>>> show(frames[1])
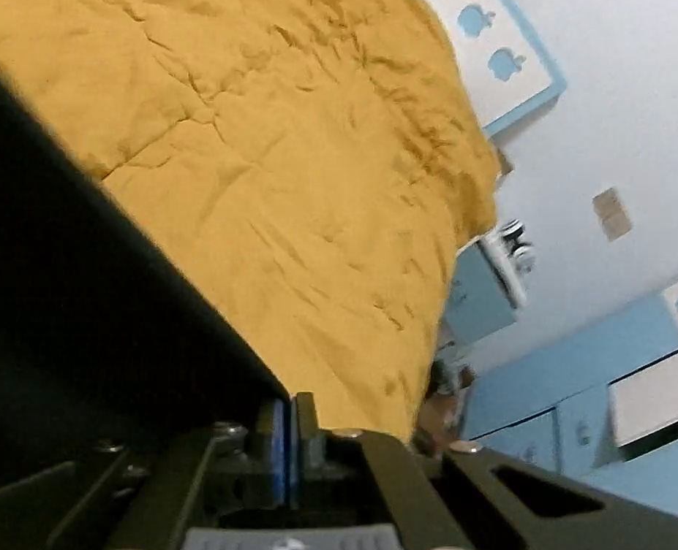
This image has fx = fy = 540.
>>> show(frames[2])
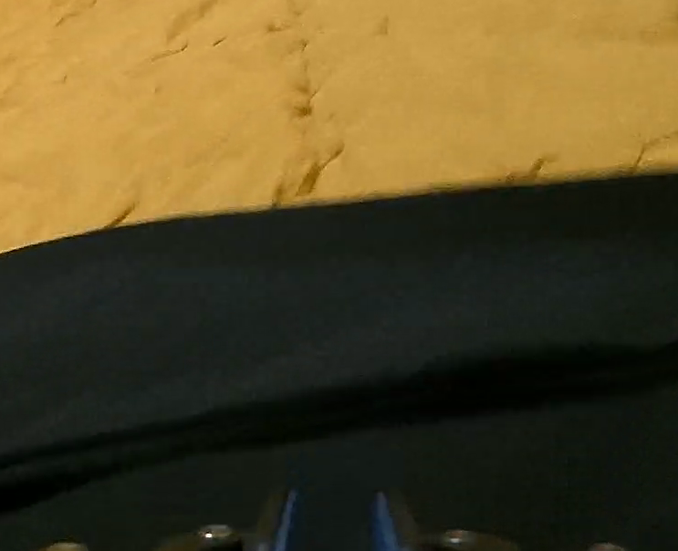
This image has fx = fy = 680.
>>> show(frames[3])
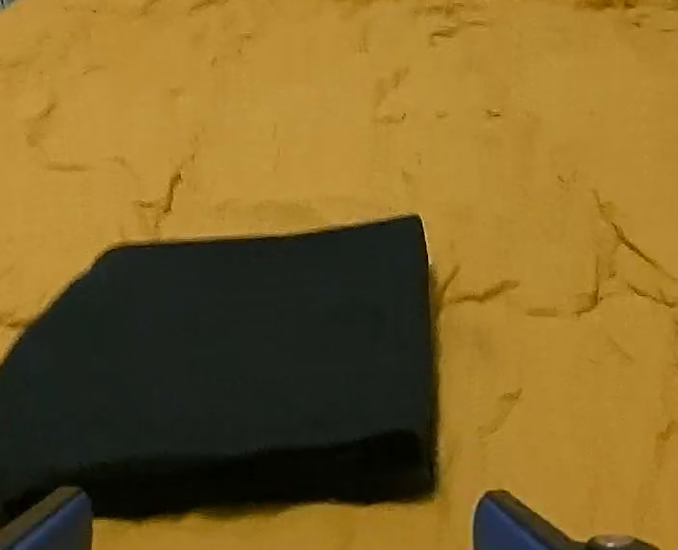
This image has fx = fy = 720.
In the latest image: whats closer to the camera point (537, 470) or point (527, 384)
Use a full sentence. Checking point (537, 470) against point (527, 384), the one with less depth is point (537, 470).
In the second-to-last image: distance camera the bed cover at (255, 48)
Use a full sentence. The bed cover at (255, 48) has a depth from the camera of 58.5 centimeters.
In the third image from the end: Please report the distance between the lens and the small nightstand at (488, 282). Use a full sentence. Seen from the camera, the small nightstand at (488, 282) lies at a depth of 155.5 centimeters.
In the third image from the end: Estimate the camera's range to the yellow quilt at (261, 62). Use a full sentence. The yellow quilt at (261, 62) has a depth from the camera of 70.0 centimeters.
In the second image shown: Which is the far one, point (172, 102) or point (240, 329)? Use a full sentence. Measured from the camera, the farther of point (172, 102) and point (240, 329) is point (172, 102).
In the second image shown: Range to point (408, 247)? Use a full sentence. The depth of point (408, 247) is 23.7 centimeters.
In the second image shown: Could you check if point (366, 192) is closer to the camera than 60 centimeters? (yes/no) yes
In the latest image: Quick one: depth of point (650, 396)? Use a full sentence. In camera coordinates, point (650, 396) has a depth of 34.2 centimeters.
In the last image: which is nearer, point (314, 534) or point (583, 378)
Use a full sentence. Weighing point (314, 534) against point (583, 378) for camera distance, the nearer is point (314, 534).
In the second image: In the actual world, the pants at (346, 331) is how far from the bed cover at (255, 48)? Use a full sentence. The 3D distance between the pants at (346, 331) and the bed cover at (255, 48) comes to 44.7 centimeters.
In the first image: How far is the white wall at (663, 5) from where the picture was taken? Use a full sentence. From the lens, the white wall at (663, 5) is about 144.6 centimeters away.
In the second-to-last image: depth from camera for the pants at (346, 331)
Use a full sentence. The distance between the lens and the pants at (346, 331) is 20.4 centimeters.
